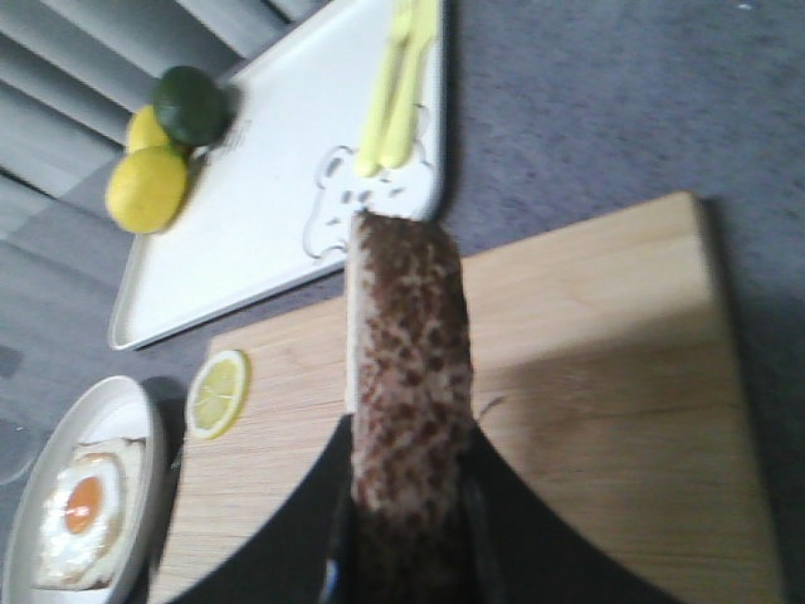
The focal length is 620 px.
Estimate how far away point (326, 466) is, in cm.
9.2
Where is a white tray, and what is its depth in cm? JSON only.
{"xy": [260, 225], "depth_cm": 48.5}
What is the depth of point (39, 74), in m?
0.735
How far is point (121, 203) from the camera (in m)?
0.567
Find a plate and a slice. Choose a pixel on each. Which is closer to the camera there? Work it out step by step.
Plate: at (113, 409), depth ≈ 50.1 cm
Slice: at (216, 395), depth ≈ 39.1 cm
Compare the depths: 39.1 < 50.1
Closer: slice
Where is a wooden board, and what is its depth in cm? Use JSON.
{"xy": [601, 342], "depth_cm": 23.8}
